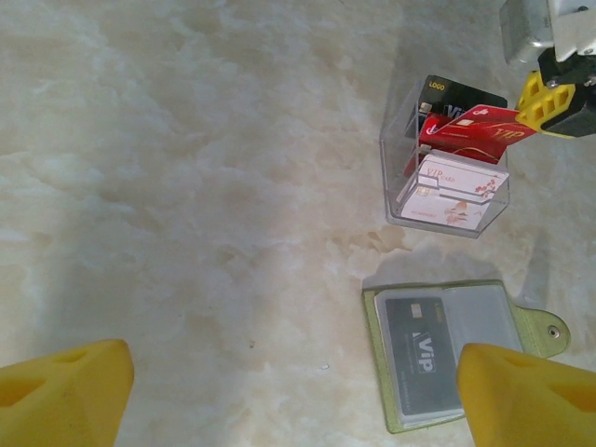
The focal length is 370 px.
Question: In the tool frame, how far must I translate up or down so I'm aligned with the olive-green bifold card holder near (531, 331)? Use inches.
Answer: Down 6 in.

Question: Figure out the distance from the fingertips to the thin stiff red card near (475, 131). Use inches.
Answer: 11 in.

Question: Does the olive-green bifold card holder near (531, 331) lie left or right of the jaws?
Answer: Right.

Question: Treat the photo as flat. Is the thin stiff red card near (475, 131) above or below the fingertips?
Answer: Above.

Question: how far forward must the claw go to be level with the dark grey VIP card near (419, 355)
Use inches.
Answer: 6 in.

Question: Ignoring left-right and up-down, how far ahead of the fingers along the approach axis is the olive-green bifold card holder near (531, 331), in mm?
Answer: 188 mm.

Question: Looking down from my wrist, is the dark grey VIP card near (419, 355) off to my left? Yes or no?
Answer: No.

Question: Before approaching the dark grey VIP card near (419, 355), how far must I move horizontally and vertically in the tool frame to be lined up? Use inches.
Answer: Right 4 in and down 6 in.

